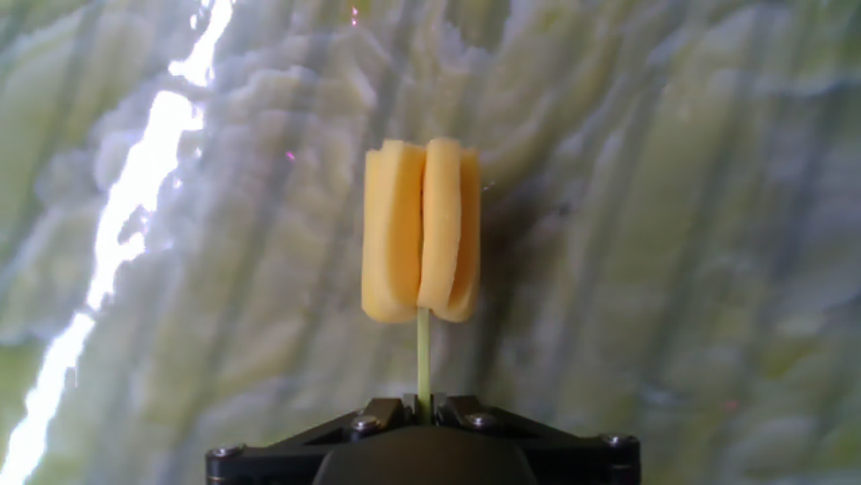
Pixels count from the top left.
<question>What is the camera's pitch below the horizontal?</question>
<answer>84°</answer>
